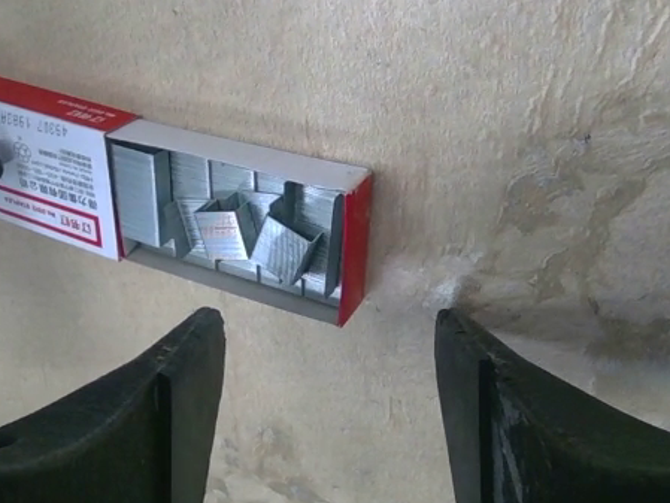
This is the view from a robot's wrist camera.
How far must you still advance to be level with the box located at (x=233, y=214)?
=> Estimated 2.1 cm.
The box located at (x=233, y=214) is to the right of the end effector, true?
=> nope
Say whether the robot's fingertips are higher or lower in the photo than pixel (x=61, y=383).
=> The robot's fingertips are higher in the photo.
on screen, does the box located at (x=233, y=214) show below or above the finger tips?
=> The box located at (x=233, y=214) appears above the finger tips in the photo.
